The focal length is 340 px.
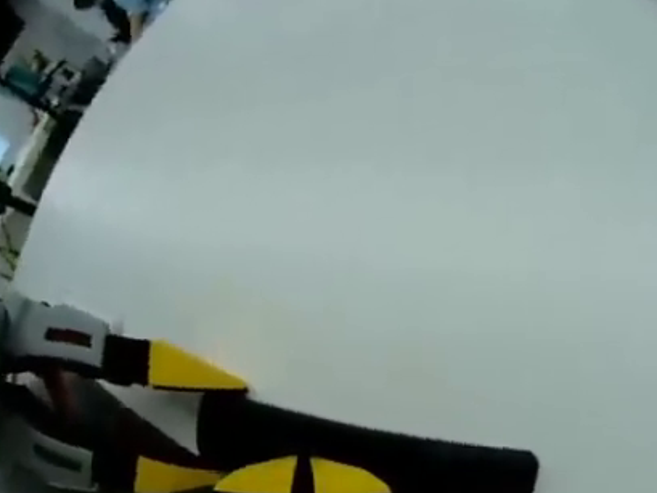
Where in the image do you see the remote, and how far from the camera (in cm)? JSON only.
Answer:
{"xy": [370, 448], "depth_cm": 11.3}

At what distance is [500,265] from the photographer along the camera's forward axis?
0.128m

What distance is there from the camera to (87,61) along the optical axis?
82.92 inches

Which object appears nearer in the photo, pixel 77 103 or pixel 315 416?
pixel 315 416

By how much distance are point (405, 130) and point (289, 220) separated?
82 millimetres

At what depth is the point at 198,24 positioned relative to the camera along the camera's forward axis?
0.454 m

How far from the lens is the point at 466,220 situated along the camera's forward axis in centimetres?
14.2

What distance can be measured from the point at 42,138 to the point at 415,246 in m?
2.415

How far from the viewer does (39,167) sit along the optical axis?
1585mm

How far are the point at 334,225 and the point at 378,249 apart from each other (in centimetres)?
2.8

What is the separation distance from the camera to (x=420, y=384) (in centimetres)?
12.3

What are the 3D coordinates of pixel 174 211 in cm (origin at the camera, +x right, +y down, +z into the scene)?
(-11.8, -3.0, 24.3)

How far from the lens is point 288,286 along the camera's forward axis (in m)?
0.169

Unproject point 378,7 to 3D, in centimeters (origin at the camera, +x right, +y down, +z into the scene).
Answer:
(4.8, -21.3, 24.3)

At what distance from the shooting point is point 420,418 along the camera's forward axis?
11.7 centimetres

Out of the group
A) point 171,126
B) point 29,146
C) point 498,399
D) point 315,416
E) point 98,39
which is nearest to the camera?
point 498,399

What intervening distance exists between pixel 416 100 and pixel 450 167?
0.054 m

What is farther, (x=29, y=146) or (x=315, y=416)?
(x=29, y=146)
